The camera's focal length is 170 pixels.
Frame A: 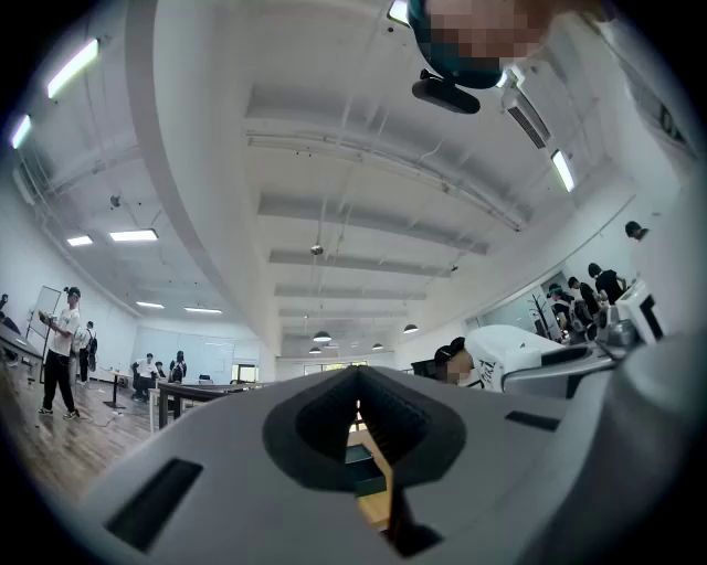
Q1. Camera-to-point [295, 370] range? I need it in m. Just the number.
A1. 6.03

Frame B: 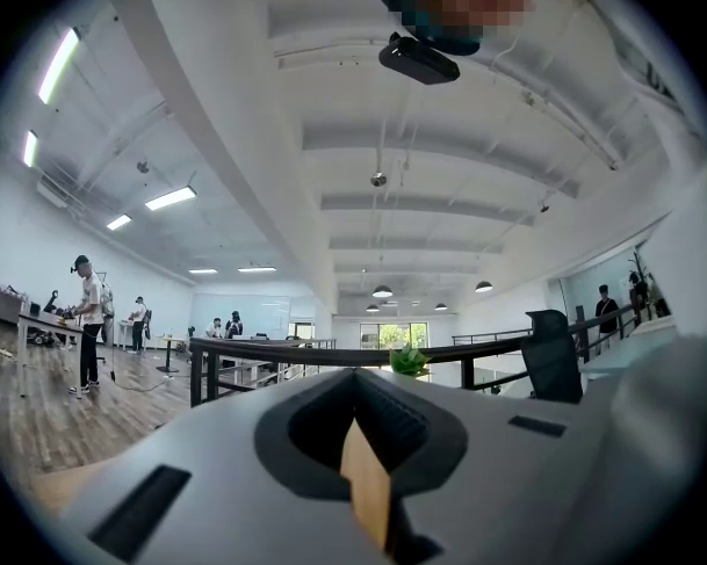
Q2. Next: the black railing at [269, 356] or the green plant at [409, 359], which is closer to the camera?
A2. green plant

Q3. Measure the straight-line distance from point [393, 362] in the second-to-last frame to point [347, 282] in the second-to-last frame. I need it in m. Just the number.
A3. 4.43

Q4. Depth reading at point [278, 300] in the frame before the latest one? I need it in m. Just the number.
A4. 5.20

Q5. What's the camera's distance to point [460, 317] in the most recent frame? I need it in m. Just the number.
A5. 6.52

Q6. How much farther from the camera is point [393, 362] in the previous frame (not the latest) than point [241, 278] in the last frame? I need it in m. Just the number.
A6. 1.40

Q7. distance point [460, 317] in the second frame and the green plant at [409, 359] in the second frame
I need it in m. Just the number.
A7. 7.41

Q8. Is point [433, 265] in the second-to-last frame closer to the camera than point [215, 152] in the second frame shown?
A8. No.

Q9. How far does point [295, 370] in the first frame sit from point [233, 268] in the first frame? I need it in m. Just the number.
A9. 5.63

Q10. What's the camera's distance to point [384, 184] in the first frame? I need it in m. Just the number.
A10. 2.37

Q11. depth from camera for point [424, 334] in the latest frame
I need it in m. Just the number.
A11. 6.52

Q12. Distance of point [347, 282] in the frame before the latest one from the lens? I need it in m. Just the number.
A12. 4.97

